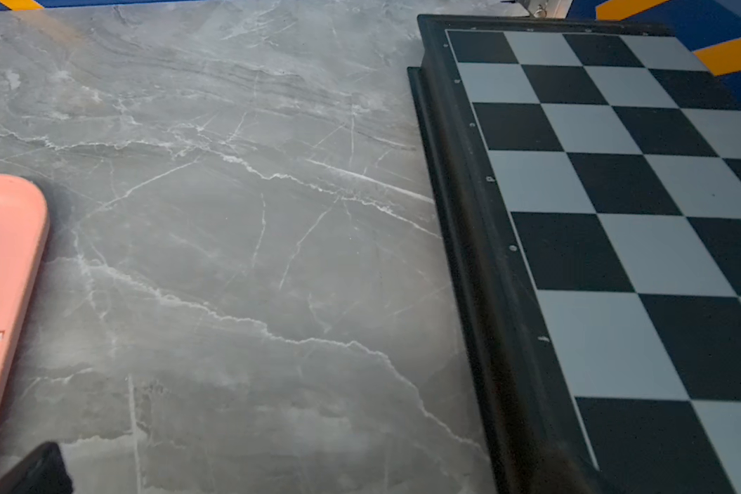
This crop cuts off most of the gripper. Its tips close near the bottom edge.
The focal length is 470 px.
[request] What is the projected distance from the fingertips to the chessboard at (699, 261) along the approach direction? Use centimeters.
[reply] Estimated 8.6 centimetres.
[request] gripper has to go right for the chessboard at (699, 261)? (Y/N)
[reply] Y.
